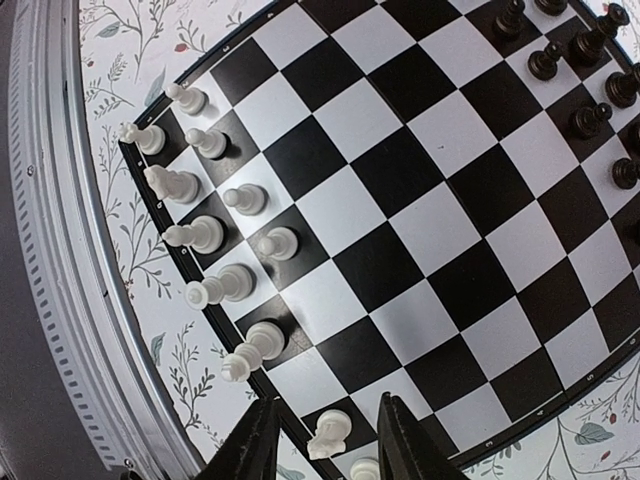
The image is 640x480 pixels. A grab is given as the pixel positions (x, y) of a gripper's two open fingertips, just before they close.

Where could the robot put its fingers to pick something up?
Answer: [[281, 424], [388, 424]]

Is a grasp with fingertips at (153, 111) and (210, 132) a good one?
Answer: No

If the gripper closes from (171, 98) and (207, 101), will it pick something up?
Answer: Yes

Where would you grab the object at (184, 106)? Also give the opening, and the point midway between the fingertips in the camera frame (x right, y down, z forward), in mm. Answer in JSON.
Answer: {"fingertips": [[162, 90], [221, 109]], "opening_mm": 46, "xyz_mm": [-73, -76, 168]}

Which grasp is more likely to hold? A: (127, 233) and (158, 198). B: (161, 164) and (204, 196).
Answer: B

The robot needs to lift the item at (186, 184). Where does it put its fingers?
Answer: [[176, 155], [177, 219]]

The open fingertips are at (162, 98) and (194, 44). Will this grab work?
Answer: No

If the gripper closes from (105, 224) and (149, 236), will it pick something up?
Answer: No

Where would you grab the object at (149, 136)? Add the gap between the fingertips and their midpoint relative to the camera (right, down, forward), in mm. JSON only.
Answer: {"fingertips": [[140, 169], [159, 111]], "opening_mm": 35, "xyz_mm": [-99, -56, 174]}

